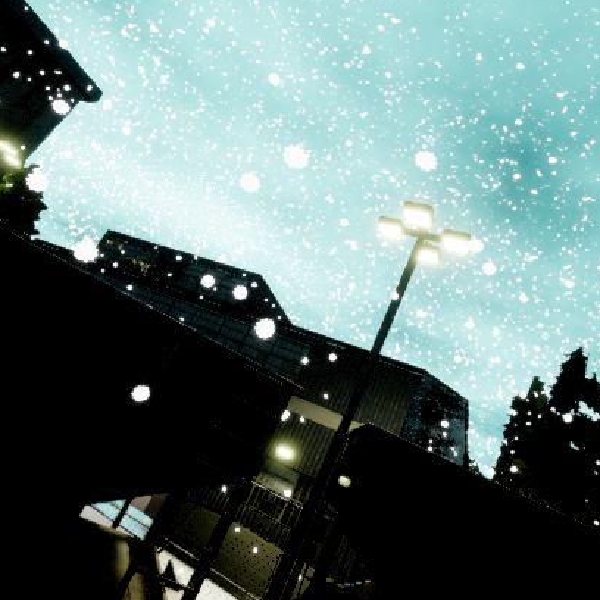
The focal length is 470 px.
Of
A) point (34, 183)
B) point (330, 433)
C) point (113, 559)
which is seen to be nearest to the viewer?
point (34, 183)

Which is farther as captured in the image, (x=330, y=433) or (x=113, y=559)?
(x=330, y=433)

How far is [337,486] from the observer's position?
708cm

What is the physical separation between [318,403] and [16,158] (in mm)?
17405

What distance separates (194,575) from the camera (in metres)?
5.23

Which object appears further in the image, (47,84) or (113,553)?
(47,84)

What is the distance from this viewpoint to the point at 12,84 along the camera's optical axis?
22.8 metres

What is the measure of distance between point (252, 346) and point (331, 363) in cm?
326

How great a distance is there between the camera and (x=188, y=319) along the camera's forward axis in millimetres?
19383

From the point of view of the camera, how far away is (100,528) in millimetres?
7413

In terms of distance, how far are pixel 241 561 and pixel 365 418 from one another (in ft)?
17.2

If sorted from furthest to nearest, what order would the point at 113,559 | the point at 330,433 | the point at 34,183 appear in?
the point at 330,433, the point at 113,559, the point at 34,183

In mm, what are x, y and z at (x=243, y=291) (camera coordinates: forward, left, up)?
(5789, 653, 118)

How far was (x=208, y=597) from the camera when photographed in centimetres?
1321

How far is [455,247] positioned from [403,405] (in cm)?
562

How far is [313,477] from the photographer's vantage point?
14787 millimetres

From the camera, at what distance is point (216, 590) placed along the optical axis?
1409 cm

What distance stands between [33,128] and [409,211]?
20956 mm

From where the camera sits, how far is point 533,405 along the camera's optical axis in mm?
27660

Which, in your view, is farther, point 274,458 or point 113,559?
point 274,458

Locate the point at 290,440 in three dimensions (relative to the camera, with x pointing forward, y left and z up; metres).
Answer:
(15.55, 0.21, -4.38)

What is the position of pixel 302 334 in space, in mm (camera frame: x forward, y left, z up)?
(17092, -160, -1175)

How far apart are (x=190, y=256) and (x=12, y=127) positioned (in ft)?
33.4
